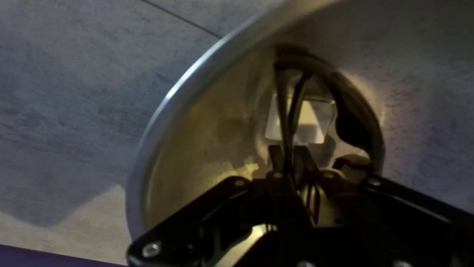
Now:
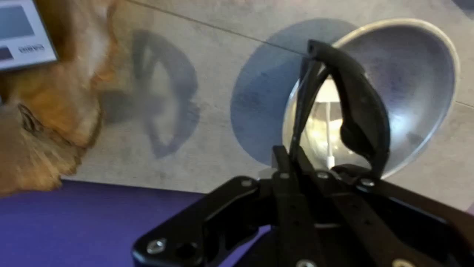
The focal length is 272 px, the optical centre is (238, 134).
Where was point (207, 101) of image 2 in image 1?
[42, 110]
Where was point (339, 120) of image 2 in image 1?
hidden
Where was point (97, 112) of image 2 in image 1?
out of view
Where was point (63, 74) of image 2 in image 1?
out of view
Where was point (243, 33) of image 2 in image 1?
out of view
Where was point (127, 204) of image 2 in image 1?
out of view
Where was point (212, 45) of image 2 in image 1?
out of view
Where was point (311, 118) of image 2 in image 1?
hidden
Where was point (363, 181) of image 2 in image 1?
on the gripper
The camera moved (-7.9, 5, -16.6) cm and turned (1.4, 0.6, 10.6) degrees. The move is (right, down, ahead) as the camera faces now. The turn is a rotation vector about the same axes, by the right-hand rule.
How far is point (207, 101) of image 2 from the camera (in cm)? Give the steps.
In image 1: (42, 110)
Lens distortion: small
With the camera's turn undone = (42, 110) rotated by (-1.4, -0.6, -10.6) degrees = (37, 153)
Disparity in x = 37 - 207 = -170 px
Pixels from centre = 37 - 238 = -201 px
Depth = (focal length · move right - pixels from centre · move ahead) / disparity = (272 · (-7.9) - (-201) · (-16.6)) / (-170) = (-2148.8 - 3336.6) / (-170) = -5485.4 / (-170) = 32.3 cm
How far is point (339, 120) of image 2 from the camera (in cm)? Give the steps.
In image 1: hidden, so can't triangulate
Depth ≈ 35.4 cm
